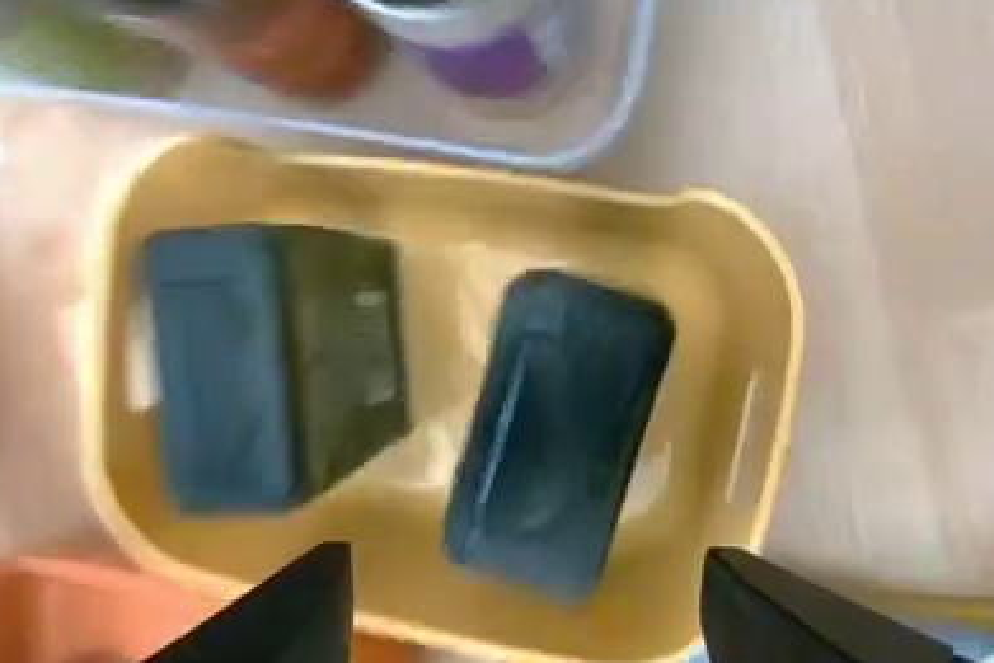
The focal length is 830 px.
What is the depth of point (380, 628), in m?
0.185
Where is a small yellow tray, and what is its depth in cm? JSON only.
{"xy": [479, 227], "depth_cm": 21.4}
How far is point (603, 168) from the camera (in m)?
0.212
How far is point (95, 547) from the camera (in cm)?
26.6
